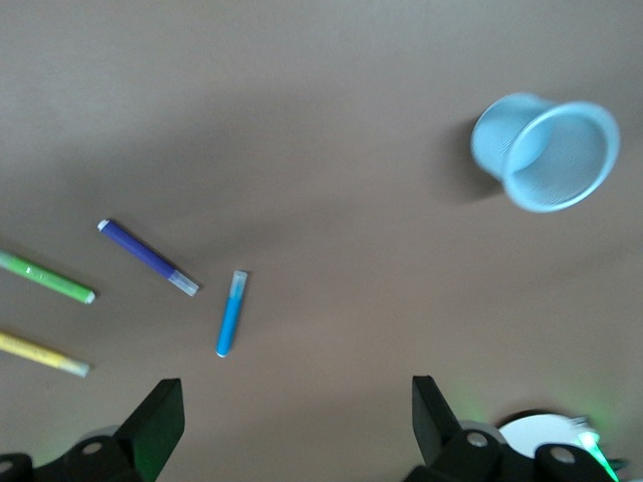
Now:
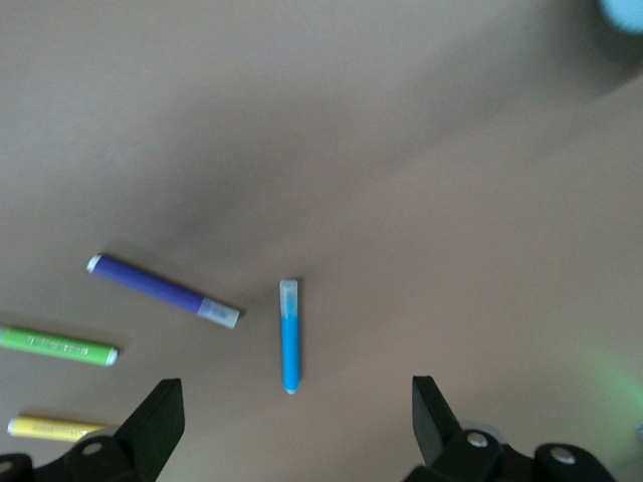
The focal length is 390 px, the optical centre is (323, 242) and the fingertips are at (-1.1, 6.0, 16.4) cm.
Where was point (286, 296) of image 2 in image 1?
[236, 282]
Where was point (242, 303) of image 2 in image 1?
[203, 280]
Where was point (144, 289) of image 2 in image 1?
[135, 252]
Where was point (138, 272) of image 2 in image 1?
[133, 239]
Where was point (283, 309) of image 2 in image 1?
[232, 292]
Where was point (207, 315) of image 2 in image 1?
[175, 282]
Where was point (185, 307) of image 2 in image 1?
[160, 273]
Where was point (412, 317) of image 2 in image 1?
[324, 319]
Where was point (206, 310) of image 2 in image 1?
[175, 279]
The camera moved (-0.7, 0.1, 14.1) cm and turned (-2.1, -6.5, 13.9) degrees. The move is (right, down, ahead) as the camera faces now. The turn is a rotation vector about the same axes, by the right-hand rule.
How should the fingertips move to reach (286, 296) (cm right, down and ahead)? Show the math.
Same point in image 1: (236, 282)
Lens distortion: small
Corrected for the turn = (236, 282) rotated by (2.1, 6.5, -13.9) degrees = (291, 281)
Shift in y = 281 - 296 = -15 px
Pixels from centre = 281 - 242 = 39 px
Depth = (focal length * move down - pixels from centre * move ahead) / shift = (390 * 0.1 - 39 * 14.1) / (-15) = (39 - 549.9) / (-15) = -510.9 / (-15) = 34.1 cm
Right of the camera = (x - centre x) * depth / focal length = (286 - 323) * 34.1 / 390 = -3.2 cm
Down from the camera = (y - centre y) * depth / focal length = (296 - 242) * 34.1 / 390 = 4.7 cm
Offset = (right, down, depth) - fingertips = (-3.2, 4.7, 34.1) - (-1.1, 6.0, 16.4) = (-2.1, -1.3, 17.7) cm
Would the fingertips close on that exact spot? no
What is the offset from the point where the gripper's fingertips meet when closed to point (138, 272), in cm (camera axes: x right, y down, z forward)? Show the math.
Same point in image 1: (133, 239)
Lens distortion: small
Corrected for the turn = (133, 239) rotated by (2.1, 6.5, -13.9) degrees = (188, 264)
Shift in x = 188 - 138 = 50 px
Pixels from centre = 188 - 323 = -135 px
Depth = (focal length * move right - pixels from centre * move ahead) / shift = (390 * (-0.7) - (-135) * 14.1) / 50 = (-273 - (-1903.5)) / 50 = 1630.5 / 50 = 32.6 cm
Right of the camera = (x - centre x) * depth / focal length = (138 - 323) * 32.6 / 390 = -15.5 cm
Down from the camera = (y - centre y) * depth / focal length = (272 - 242) * 32.6 / 390 = 2.5 cm
Offset = (right, down, depth) - fingertips = (-15.5, 2.5, 32.6) - (-1.1, 6.0, 16.4) = (-14.4, -3.5, 16.2) cm
Would the fingertips close on that exact spot? no
